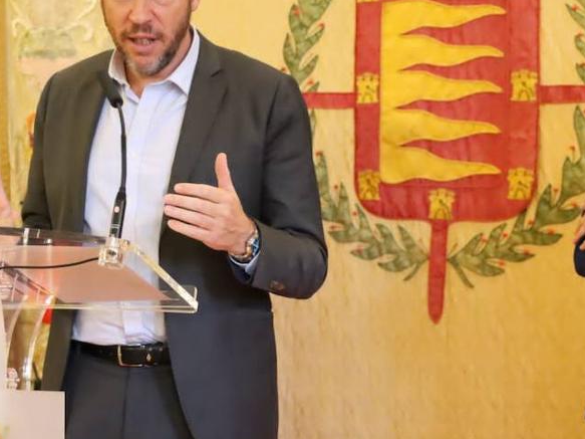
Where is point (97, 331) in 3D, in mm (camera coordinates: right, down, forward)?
(-360, 206, 2384)

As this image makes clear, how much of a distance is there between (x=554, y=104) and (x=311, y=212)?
144 centimetres

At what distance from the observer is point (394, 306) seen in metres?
3.77

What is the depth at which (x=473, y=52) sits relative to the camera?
3722 mm

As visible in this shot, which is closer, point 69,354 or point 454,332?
point 69,354

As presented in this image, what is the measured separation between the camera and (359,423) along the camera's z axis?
378cm

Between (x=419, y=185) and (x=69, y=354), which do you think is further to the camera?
(x=419, y=185)

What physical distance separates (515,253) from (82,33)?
1.45m

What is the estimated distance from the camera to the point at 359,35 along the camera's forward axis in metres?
3.79

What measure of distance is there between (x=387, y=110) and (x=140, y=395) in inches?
65.8

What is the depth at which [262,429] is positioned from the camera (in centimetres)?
243

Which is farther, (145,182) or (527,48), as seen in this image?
(527,48)

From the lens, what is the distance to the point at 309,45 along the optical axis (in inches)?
151

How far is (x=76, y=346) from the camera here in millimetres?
2420

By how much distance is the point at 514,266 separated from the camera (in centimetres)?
370

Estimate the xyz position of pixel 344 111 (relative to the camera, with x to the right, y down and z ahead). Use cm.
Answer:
(15, -32, 381)

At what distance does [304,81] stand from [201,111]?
1424mm

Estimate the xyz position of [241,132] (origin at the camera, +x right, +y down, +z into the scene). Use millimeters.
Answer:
(-97, -164, 2448)

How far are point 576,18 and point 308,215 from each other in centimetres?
154

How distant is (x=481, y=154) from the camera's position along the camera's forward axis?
372 centimetres

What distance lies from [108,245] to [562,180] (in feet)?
7.07
